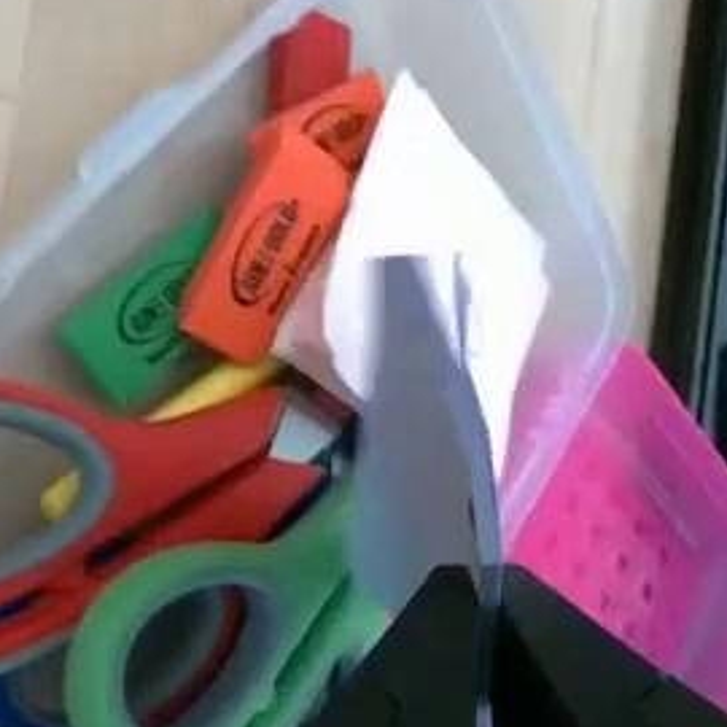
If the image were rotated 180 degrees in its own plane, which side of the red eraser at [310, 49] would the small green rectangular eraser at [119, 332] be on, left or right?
right
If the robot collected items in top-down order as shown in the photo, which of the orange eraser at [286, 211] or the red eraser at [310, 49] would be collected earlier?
the red eraser
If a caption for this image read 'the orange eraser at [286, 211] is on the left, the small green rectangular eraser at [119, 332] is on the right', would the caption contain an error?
yes
